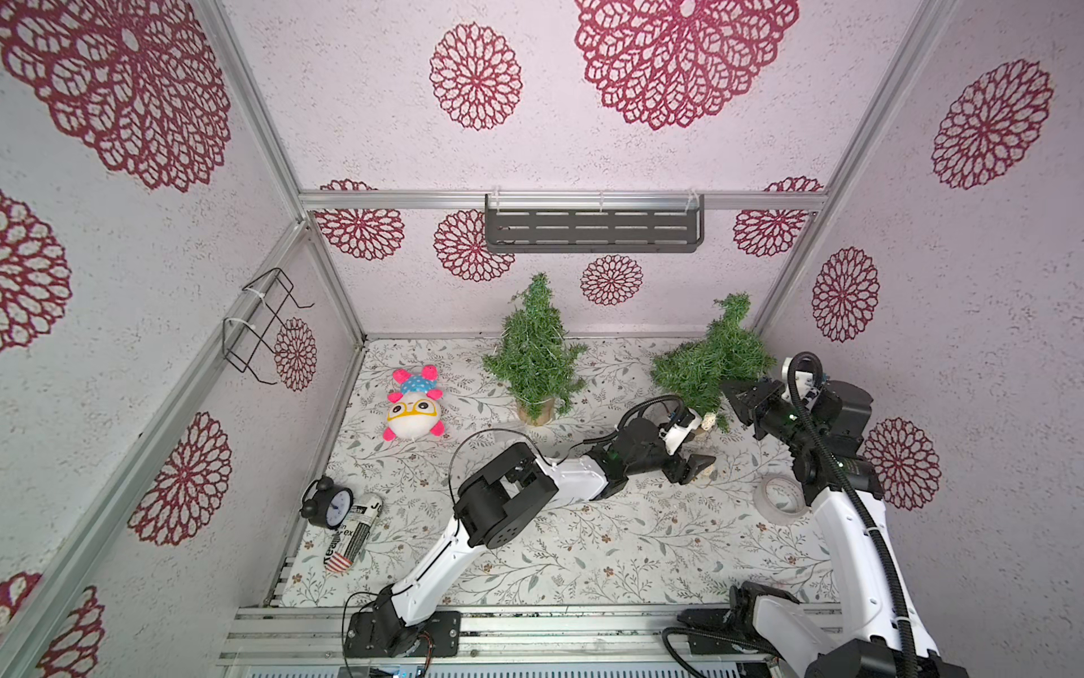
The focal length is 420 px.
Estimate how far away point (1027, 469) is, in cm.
58.8
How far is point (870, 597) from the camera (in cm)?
42.6
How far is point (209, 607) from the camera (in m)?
0.721
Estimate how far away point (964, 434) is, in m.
0.672
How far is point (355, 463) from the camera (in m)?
0.973
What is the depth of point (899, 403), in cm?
79.5
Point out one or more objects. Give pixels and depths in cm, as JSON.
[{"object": "black alarm clock", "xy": [317, 495], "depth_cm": 84.4}]
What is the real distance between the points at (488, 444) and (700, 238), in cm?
67.5
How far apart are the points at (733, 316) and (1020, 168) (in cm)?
42.1
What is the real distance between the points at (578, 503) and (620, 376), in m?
0.385
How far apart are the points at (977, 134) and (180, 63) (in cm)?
124.1
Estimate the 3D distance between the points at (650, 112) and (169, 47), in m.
0.802
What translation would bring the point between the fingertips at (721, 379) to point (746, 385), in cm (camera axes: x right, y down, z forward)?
2.8, 1.0, -3.3
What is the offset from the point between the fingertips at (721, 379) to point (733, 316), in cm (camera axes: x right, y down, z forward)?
3.1, -11.5, 2.1
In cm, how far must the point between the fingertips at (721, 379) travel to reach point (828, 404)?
19.4
